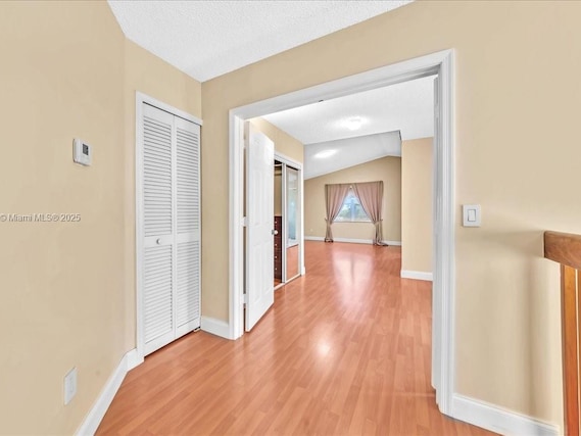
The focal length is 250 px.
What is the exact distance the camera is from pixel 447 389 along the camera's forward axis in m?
1.47

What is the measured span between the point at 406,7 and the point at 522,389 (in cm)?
221

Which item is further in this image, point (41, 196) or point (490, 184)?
point (490, 184)

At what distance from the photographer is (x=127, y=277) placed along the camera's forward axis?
69.4 inches

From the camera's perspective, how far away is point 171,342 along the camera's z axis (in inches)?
83.8

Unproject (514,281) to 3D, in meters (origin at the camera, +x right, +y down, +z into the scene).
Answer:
(1.15, 0.33, 1.37)

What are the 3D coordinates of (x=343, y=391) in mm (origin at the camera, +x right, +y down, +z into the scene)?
(332, 1110, 1626)

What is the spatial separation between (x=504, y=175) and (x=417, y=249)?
336cm

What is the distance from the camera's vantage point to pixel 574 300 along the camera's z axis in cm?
121

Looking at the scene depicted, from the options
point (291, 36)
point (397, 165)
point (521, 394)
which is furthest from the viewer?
point (397, 165)

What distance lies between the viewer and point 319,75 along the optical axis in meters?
1.84

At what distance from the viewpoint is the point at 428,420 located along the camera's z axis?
1.44 metres

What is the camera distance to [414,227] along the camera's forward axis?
4546 mm

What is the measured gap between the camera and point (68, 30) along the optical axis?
1.14 m

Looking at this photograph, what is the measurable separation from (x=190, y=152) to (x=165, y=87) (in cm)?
56

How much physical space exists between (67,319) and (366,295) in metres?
3.27

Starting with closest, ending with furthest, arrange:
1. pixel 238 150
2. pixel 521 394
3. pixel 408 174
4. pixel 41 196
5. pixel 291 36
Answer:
pixel 41 196
pixel 521 394
pixel 291 36
pixel 238 150
pixel 408 174

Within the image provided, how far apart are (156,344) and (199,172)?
155 cm

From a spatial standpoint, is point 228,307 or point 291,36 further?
point 228,307

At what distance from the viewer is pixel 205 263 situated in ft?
7.87

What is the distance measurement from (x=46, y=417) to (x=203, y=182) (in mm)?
1853

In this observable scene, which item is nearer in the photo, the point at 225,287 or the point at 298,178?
the point at 225,287

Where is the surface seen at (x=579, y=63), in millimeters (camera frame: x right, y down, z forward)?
(1342, -720, 1251)
